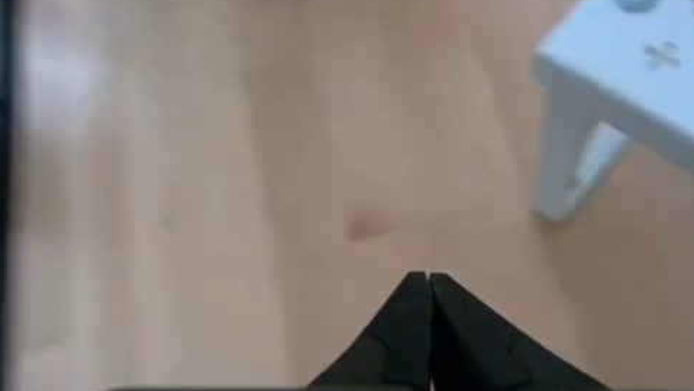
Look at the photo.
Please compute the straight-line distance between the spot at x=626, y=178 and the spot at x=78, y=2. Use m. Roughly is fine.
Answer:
0.42 meters.
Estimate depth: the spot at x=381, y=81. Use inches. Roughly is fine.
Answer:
11 inches.
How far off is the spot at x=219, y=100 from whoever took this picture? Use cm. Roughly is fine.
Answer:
32 centimeters.
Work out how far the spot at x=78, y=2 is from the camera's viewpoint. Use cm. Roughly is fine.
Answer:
39 centimeters.
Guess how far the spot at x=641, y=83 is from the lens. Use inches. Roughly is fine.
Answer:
4 inches.
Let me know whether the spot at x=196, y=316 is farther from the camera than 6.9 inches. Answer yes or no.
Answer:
Yes.
